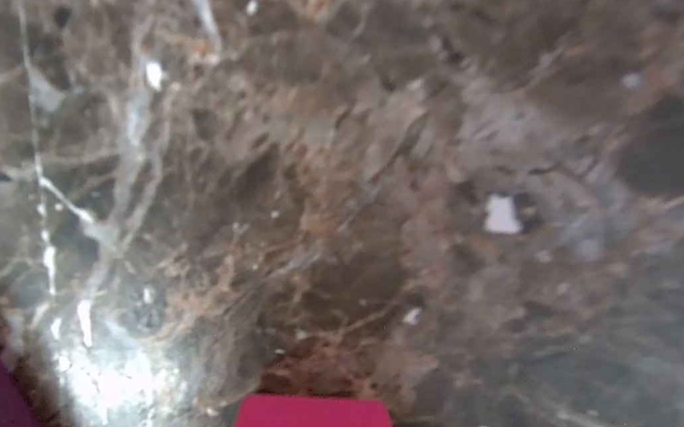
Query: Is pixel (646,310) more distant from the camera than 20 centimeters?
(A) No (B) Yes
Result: A
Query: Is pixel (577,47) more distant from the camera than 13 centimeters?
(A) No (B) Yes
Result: A
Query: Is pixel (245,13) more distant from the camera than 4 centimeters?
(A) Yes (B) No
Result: A
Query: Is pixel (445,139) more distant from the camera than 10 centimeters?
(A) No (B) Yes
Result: A
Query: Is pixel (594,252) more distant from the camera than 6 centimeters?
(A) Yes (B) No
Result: A
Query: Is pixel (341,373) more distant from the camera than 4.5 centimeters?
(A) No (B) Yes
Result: B
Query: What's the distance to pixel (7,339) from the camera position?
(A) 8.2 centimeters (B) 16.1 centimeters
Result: A
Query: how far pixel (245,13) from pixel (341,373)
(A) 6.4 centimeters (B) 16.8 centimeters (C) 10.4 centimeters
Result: A
